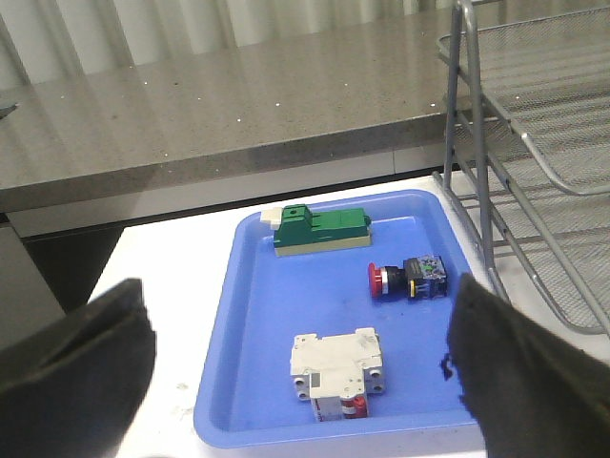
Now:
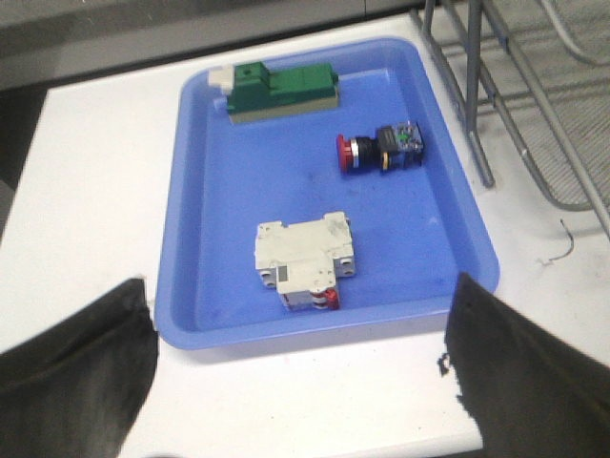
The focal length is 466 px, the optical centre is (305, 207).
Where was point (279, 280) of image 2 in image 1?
[312, 385]
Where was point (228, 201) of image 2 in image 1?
[268, 320]
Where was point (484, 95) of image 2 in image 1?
[500, 237]
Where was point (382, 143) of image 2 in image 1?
[409, 272]
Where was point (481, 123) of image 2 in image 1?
[500, 263]
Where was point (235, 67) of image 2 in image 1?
[284, 208]
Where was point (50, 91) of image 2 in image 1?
[126, 227]
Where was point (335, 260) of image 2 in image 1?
[364, 371]
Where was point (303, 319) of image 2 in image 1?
[333, 424]
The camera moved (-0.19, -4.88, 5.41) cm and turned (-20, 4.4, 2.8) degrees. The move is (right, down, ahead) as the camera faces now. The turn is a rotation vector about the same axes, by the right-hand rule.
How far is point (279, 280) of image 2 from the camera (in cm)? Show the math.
In image 1: (312, 385)
Lens distortion: small
With the camera's turn undone = (312, 385) rotated by (20, -4.4, -2.8) degrees = (281, 215)
Disparity in y = 215 - 280 = -65 px
Pixels from centre = 215 - 207 = 8 px
Depth = (focal length · move down - pixels from centre · move ahead) / disparity = (466 · (-4.88) - 8 · 5.41) / (-65) = (-2274.08 - 43.28) / (-65) = -2317.36 / (-65) = 35.7 cm
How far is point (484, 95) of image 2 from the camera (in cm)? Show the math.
In image 1: (500, 237)
Lens distortion: small
With the camera's turn undone = (500, 237) rotated by (20, -4.4, -2.8) degrees = (463, 63)
Disparity in y = 63 - 95 = -32 px
Pixels from centre = 63 - 207 = -144 px
Depth = (focal length · move down - pixels from centre · move ahead) / disparity = (466 · (-4.88) - (-144) · 5.41) / (-32) = (-2274.08 - (-779.04)) / (-32) = -1495.04 / (-32) = 46.7 cm
